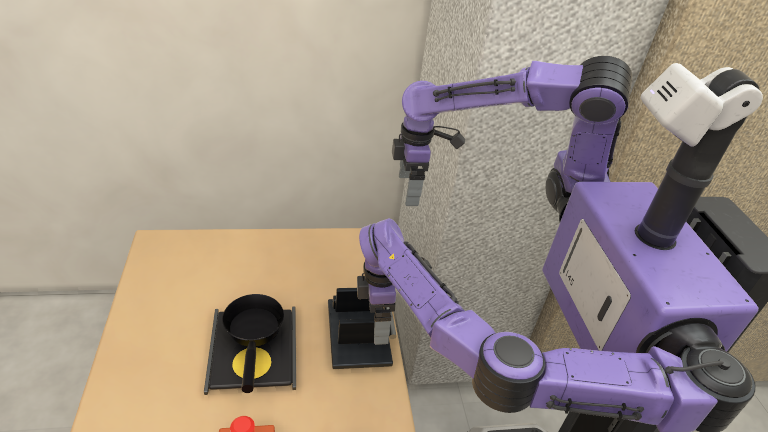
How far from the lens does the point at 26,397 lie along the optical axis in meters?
1.905

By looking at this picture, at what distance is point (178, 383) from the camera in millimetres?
1110

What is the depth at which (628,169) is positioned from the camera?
1416 millimetres

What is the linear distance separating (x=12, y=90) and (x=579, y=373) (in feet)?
5.985

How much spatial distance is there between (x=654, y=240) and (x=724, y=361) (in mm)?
224

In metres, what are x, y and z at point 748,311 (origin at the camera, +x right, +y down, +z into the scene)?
(0.553, 0.145, 0.842)

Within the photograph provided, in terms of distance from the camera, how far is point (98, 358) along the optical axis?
113.6cm

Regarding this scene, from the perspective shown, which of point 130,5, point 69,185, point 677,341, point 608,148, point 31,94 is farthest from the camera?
point 69,185

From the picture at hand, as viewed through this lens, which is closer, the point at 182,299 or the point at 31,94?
the point at 182,299

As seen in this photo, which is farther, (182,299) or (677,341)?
(182,299)

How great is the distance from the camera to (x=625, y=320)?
907 mm

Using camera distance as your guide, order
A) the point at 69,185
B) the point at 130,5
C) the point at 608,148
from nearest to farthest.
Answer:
the point at 608,148, the point at 130,5, the point at 69,185

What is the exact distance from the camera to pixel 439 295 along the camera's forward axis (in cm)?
88.2

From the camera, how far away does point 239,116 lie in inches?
74.24

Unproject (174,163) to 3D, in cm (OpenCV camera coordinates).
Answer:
(-74.3, -18.6, 196.9)

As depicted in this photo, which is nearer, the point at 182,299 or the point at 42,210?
the point at 182,299

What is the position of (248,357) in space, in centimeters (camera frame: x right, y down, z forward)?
(-26.7, 27.9, 109.4)

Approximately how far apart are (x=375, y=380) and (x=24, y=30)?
4.714 feet

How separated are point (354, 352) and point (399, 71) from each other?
1.027 m

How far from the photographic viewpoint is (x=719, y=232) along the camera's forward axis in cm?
107.9

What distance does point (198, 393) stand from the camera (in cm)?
109.7

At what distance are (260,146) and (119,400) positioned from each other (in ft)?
3.562

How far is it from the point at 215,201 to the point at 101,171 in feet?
1.306
